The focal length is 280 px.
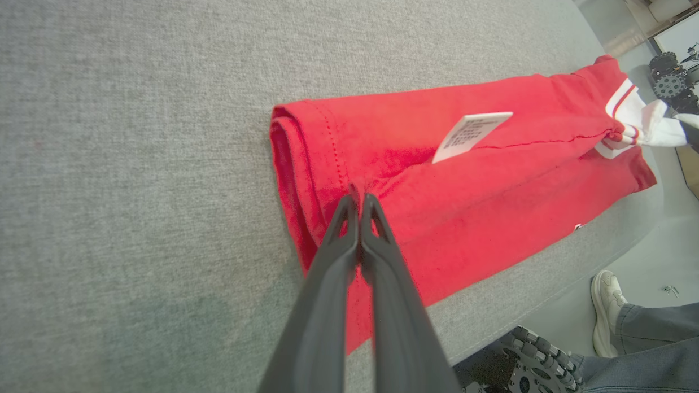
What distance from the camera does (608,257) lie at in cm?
29.2

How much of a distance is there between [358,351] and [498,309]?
0.375 ft

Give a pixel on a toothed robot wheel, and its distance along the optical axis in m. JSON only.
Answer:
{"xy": [531, 366], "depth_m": 0.425}

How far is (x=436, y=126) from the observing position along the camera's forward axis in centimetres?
16.4

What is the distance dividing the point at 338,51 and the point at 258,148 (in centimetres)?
7.8

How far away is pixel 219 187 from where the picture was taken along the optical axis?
0.117 meters

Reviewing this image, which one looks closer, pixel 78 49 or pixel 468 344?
pixel 78 49

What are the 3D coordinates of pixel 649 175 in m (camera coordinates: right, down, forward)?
(0.377, -0.026, 0.327)

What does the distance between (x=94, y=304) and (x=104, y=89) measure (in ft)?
0.267

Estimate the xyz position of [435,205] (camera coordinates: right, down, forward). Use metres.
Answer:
(0.042, 0.004, 0.134)

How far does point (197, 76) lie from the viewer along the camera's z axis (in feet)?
0.395

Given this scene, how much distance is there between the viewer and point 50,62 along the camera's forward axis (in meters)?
0.097

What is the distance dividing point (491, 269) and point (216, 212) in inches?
6.81

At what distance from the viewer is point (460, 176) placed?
14.4 centimetres

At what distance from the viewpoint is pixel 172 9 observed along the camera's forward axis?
4.78 inches

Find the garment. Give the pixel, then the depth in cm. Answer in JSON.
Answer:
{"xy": [468, 180], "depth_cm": 14.6}

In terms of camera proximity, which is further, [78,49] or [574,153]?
[574,153]

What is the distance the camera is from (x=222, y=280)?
11.4 centimetres

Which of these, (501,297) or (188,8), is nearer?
(188,8)
